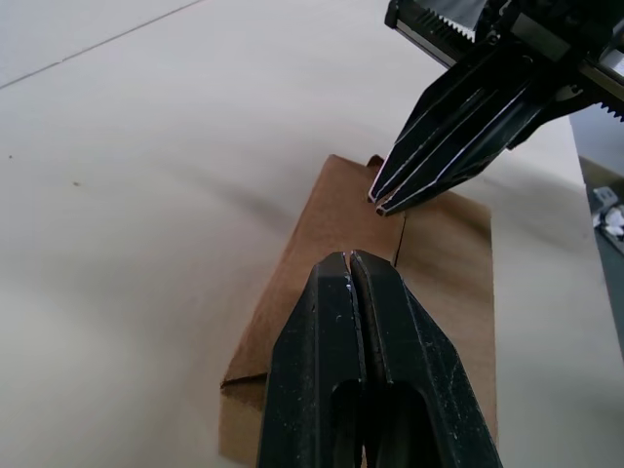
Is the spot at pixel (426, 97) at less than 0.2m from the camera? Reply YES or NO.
YES

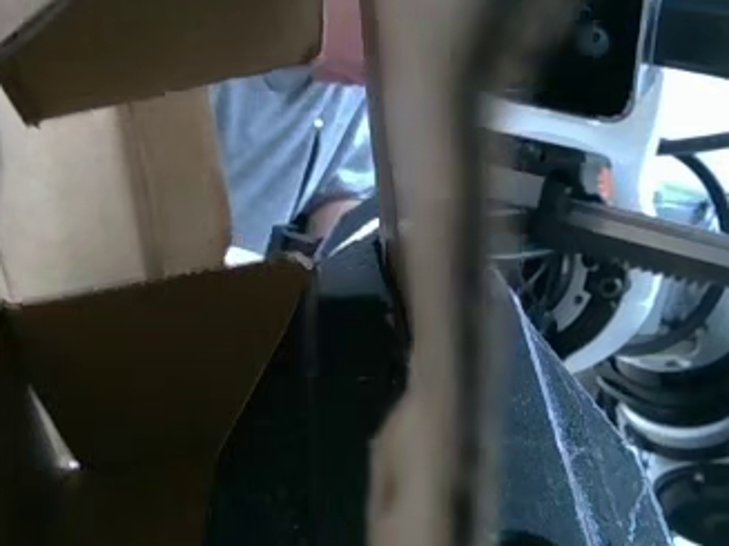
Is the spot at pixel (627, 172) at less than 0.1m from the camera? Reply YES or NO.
NO

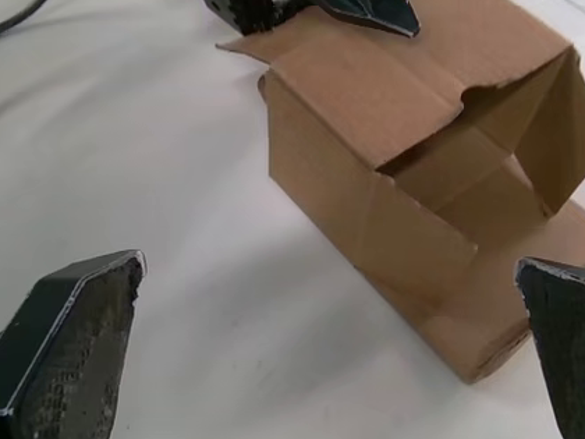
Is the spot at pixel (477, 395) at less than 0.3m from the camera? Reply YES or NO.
YES

